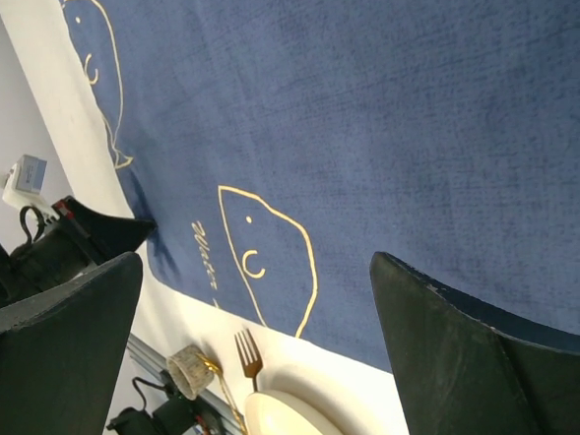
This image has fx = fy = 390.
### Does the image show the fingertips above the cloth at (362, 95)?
no

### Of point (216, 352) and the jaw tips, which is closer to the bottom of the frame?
point (216, 352)

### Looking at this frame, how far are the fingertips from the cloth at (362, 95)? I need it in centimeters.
12.3

